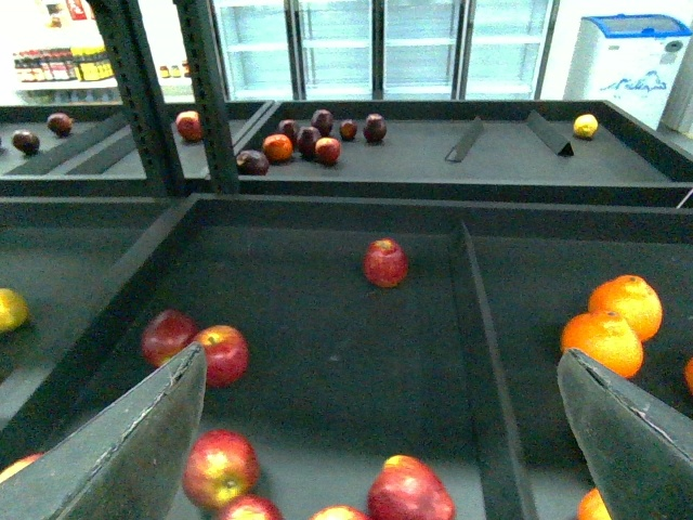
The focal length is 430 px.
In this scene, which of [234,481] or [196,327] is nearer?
[234,481]

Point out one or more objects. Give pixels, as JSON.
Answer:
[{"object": "divider", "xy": [114, 283]}]

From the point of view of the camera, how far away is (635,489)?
0.077 m

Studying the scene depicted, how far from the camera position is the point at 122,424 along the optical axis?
7.1 centimetres

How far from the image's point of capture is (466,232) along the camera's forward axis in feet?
2.626

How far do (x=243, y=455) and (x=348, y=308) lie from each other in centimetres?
33.4

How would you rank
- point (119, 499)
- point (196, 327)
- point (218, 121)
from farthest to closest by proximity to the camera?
1. point (218, 121)
2. point (196, 327)
3. point (119, 499)

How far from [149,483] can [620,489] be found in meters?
0.087

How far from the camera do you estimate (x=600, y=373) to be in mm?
88

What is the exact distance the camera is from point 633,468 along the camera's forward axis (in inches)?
3.04

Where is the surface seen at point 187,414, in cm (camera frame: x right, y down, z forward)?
(-3.3, 3.1, 8.8)

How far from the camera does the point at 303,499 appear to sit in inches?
18.44

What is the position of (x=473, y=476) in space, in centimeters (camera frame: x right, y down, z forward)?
(14.3, 23.7, 48.2)

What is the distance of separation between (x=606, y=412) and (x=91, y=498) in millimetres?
90

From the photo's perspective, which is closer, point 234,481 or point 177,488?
point 177,488

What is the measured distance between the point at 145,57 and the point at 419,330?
75.6 cm

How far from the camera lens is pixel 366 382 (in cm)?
61.6

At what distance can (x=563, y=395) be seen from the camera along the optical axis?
0.325ft
